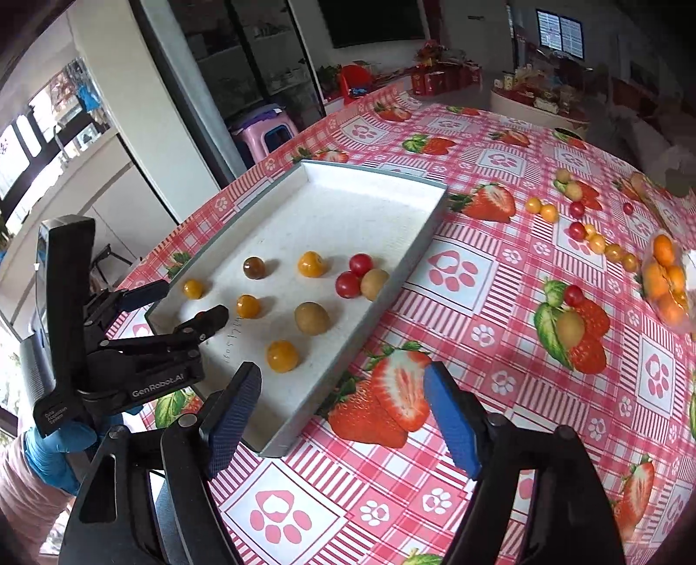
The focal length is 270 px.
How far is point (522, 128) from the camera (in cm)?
36.7
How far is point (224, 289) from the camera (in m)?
0.268
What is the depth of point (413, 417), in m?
0.163
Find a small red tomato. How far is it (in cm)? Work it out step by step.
Position in the image: (346, 283)
Endpoints: (347, 271), (348, 298)
Apparent span = sqrt((348 - 347)^2 + (298 - 271)^2) = 27 px
Real span ≈ 2.2 cm
Distance = focal length * real span / apparent span = 270 * 2.2 / 27 = 22.0 cm
